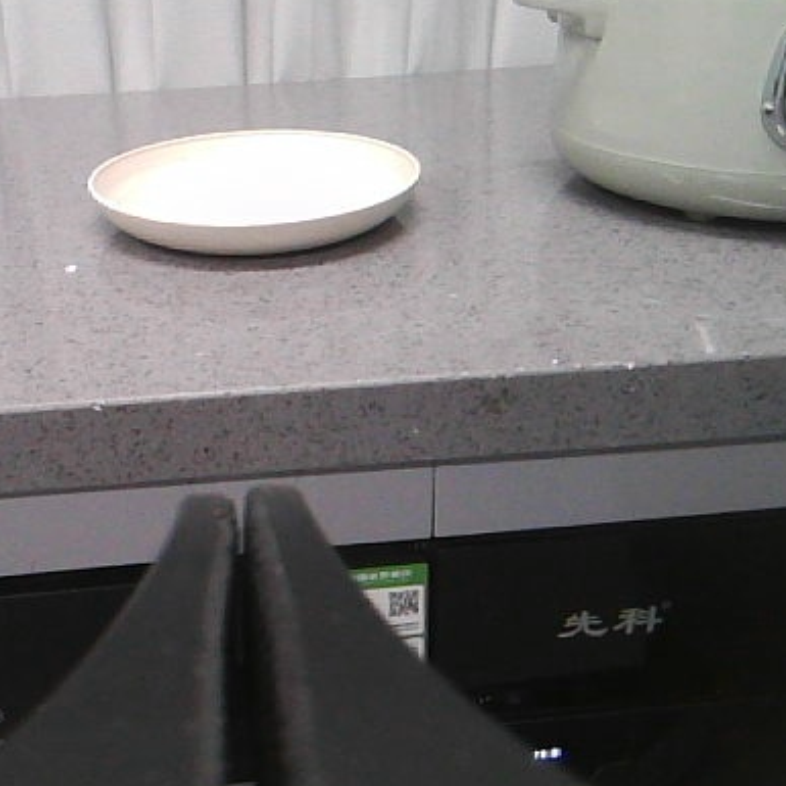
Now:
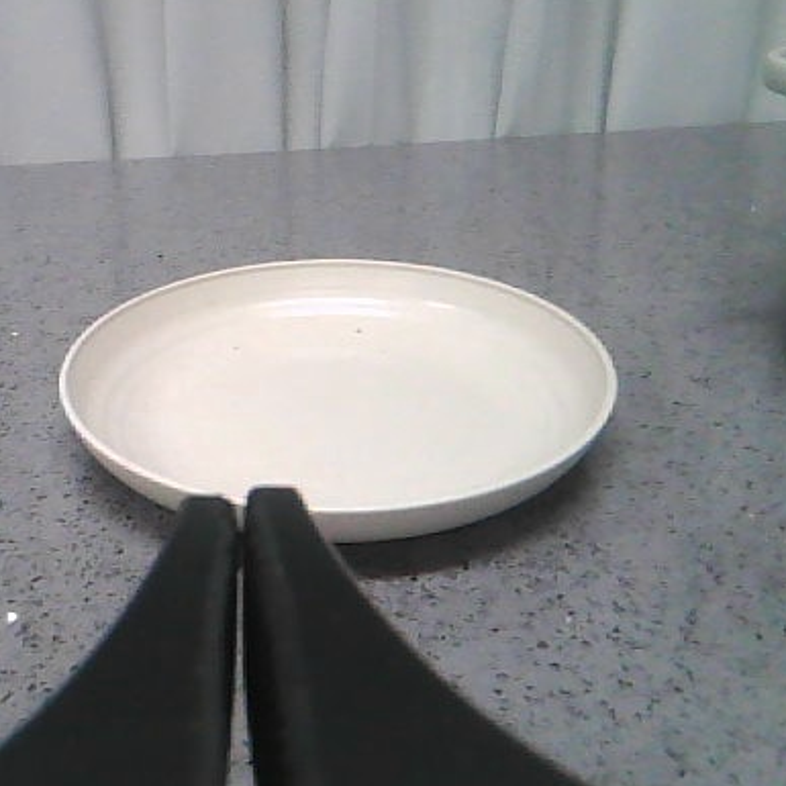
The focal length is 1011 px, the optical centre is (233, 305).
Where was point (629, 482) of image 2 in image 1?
[424, 233]
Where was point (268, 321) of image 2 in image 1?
[220, 167]
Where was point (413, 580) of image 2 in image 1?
[290, 270]
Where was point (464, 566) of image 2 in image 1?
[320, 264]
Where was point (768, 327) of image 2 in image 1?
[544, 168]
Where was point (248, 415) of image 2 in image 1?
[203, 210]
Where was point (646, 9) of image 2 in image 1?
out of view
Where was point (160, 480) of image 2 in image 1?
[149, 217]
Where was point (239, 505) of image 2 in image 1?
[193, 226]
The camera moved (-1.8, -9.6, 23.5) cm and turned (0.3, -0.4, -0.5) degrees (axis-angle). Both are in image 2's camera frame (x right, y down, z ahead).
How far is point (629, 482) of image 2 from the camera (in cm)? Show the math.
In image 1: (424, 233)
Lens distortion: small
Corrected for the turn = (424, 233) rotated by (-0.3, 0.4, 0.5) degrees = (432, 240)
Shift in y = 240 − 482 = -242 px
Pixels from centre = 240 − 305 = -65 px
Depth = (focal length × move down − pixels from centre × move ahead) ÷ shift = (1011 × (-9.6) − (-65) × 23.5) ÷ (-242) = (-9705.6 − (-1527.5)) ÷ (-242) = -8178.1 ÷ (-242) = 33.8 cm
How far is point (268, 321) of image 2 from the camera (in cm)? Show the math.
In image 1: (220, 167)
Lens distortion: small
Corrected for the turn = (220, 167) rotated by (-0.3, 0.4, 0.5) degrees = (228, 172)
Shift in y = 172 − 321 = -149 px
Pixels from centre = 172 − 305 = -133 px
Depth = (focal length × move down − pixels from centre × move ahead) ÷ shift = (1011 × (-9.6) − (-133) × 23.5) ÷ (-149) = (-9705.6 − (-3125.5)) ÷ (-149) = -6580.1 ÷ (-149) = 44.2 cm
